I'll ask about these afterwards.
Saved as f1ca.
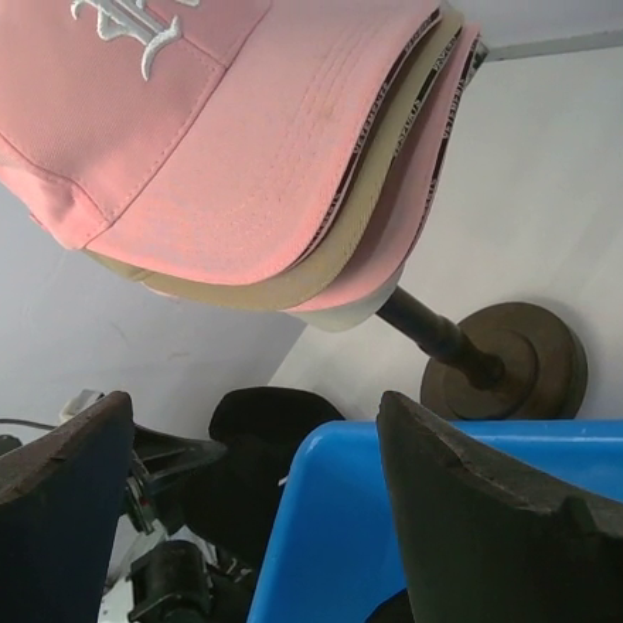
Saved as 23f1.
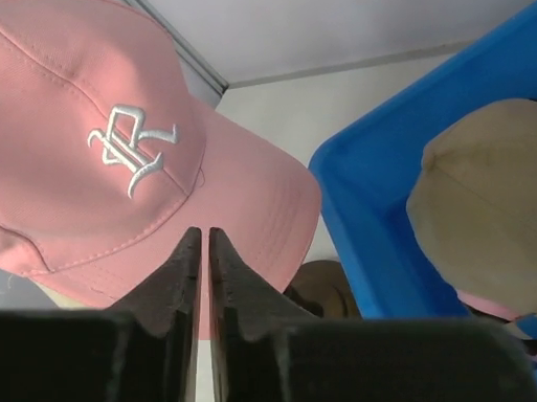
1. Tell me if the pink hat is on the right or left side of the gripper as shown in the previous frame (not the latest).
left
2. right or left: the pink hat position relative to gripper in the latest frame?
left
